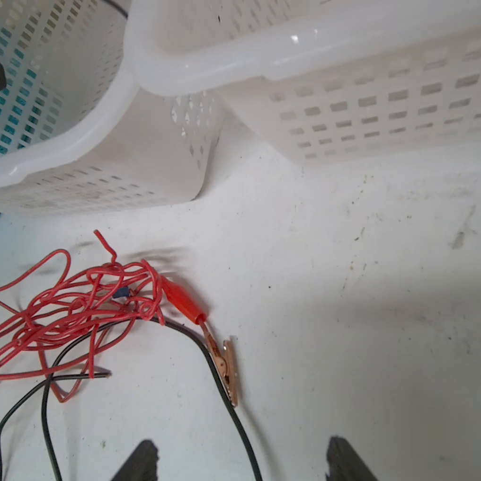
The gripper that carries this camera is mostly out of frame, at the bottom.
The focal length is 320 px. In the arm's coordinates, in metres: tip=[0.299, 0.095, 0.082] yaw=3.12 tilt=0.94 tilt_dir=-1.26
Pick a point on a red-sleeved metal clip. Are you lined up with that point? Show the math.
Red-sleeved metal clip: at (219, 359)
Spot straight below the gripper: (300, 441)
Gap right in the picture ≈ -0.042 m
Gap up in the picture ≈ 0.040 m
Picture right, in the arm's axes = (cos(yaw), sin(yaw)) = (cos(3.12), sin(3.12)) = (-1.000, 0.022)
Picture up, in the arm's axes = (-sin(yaw), cos(yaw)) = (-0.022, -1.000)
Move = gap right × picture right + gap up × picture up = -0.042 × (-1.000, 0.022) + 0.040 × (-0.022, -1.000) = (0.041, -0.041) m
New position = tip + move = (0.299, 0.095) + (0.041, -0.041) = (0.340, 0.054) m
Distance to move = √(0.041² + (-0.041)²) = 0.058 m
Lined up (within 0.02 m)? 0.058 ≥ 0.02, so no
